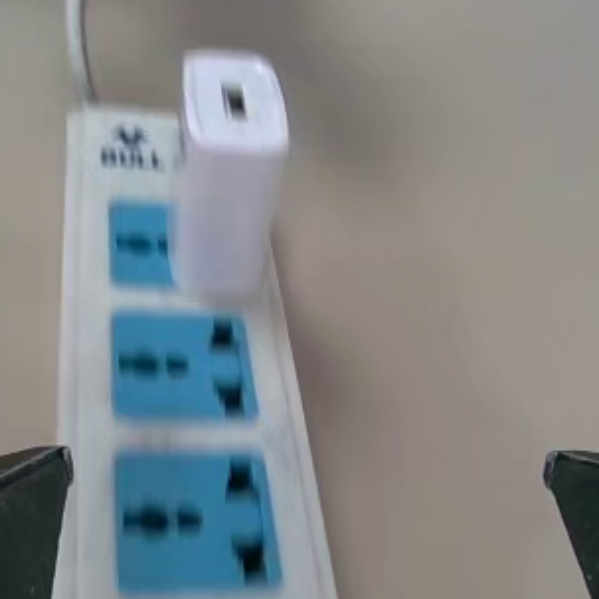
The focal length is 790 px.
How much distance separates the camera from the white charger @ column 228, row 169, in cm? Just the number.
17.9
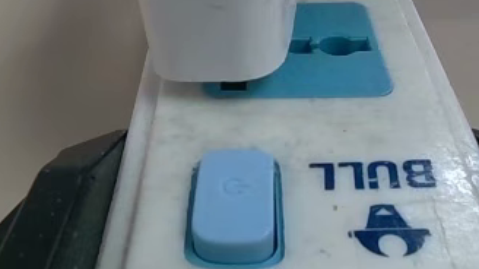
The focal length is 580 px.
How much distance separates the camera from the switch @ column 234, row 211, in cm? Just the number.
7.5
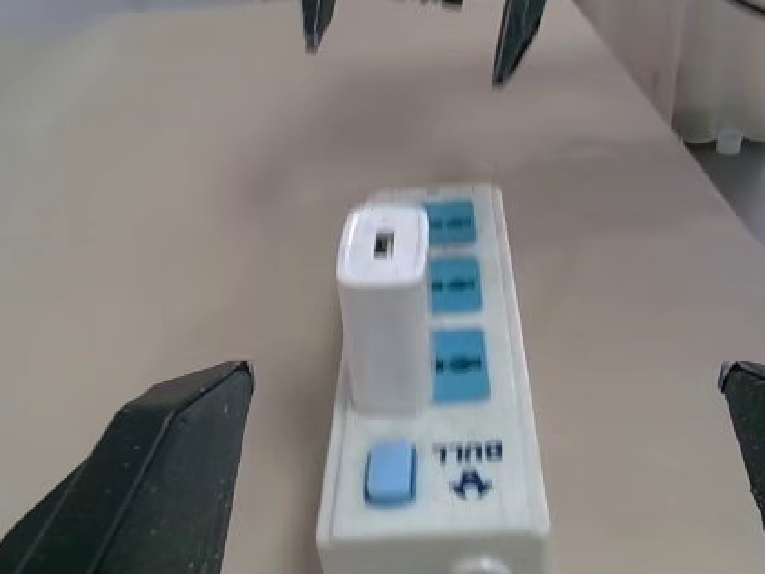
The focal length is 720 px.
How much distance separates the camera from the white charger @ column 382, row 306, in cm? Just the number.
18.2
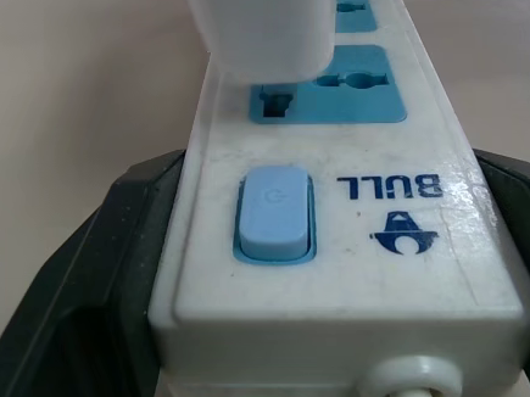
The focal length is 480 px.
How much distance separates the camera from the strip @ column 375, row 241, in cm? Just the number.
7.5
